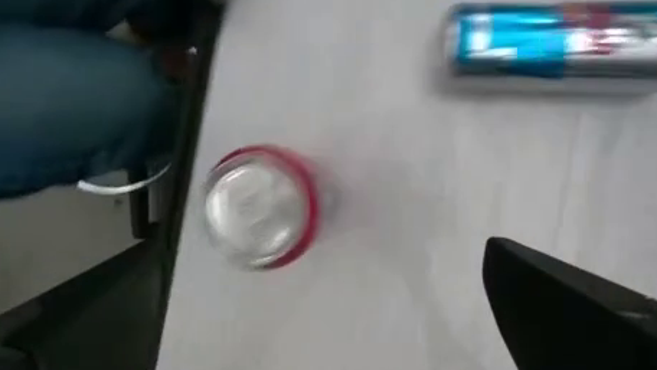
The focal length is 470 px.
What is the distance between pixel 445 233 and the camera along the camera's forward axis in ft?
1.097

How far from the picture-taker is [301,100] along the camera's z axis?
34.7 centimetres

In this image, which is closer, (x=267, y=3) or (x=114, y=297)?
(x=114, y=297)

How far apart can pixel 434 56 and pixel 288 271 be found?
0.187 metres

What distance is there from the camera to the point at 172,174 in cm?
36.2

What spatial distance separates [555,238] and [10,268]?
1.197 metres

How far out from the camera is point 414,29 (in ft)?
1.104

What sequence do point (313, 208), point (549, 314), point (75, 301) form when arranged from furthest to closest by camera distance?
point (313, 208) > point (549, 314) > point (75, 301)

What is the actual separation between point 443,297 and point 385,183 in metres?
0.089

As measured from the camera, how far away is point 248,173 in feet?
0.747

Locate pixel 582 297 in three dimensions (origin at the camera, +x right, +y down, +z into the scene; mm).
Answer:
(44, 19, 84)

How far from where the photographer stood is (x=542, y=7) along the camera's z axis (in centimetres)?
28.2

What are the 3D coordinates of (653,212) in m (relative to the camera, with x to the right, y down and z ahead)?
(0.208, 0.018, 0.319)

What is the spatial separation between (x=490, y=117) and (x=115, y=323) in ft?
0.992

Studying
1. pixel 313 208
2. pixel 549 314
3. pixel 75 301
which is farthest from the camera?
pixel 313 208

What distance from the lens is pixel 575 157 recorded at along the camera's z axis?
324mm

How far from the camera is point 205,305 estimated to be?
14.05 inches

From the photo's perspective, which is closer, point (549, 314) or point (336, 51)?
point (549, 314)

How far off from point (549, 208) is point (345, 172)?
13.9cm

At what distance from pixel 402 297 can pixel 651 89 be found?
0.651 ft

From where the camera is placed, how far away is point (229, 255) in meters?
0.227

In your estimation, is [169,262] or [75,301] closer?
[75,301]

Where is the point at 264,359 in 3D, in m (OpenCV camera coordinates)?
(-0.049, 0.133, 0.351)
